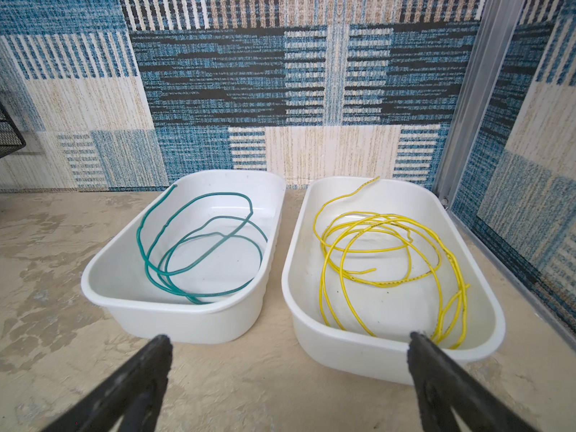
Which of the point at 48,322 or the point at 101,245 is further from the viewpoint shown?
the point at 101,245

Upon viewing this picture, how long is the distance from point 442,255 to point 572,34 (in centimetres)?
27.5

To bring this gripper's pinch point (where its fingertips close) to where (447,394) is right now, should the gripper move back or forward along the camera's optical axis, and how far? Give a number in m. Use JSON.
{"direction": "back", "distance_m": 0.021}

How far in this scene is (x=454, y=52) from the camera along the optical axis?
38.7cm

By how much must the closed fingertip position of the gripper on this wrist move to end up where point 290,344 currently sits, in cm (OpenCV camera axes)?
(0.2, 6.2, 13.1)

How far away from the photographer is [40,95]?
1.452 ft

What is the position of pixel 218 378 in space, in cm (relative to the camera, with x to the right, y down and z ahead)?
(-5.8, 12.7, 20.5)

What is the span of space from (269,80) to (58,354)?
16.90 inches

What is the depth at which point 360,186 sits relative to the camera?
0.344 metres

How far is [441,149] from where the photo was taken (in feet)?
1.524

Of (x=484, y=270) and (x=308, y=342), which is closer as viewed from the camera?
(x=308, y=342)

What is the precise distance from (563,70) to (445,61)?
15.5 cm

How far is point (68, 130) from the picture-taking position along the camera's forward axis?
1.550 ft

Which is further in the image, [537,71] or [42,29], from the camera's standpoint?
[42,29]

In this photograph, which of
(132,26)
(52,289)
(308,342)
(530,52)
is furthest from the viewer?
(132,26)

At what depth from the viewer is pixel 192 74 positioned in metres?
0.420

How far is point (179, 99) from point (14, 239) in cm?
32.2

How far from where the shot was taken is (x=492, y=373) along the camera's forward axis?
0.203m

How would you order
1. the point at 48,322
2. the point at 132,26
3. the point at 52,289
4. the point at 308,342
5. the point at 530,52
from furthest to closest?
1. the point at 132,26
2. the point at 530,52
3. the point at 52,289
4. the point at 48,322
5. the point at 308,342

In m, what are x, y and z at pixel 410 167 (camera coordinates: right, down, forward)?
(0.247, -0.091, 0.484)

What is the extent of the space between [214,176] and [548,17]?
47.9cm

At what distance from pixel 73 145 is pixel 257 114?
37.4 centimetres

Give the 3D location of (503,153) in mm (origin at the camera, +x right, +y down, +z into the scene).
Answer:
(325, -88, 361)

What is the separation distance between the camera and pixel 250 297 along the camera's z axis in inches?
8.08

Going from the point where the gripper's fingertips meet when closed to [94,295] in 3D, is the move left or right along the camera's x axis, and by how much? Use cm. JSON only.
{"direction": "left", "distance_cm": 15.6}

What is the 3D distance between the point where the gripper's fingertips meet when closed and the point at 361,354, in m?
0.110

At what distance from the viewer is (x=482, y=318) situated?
0.185m
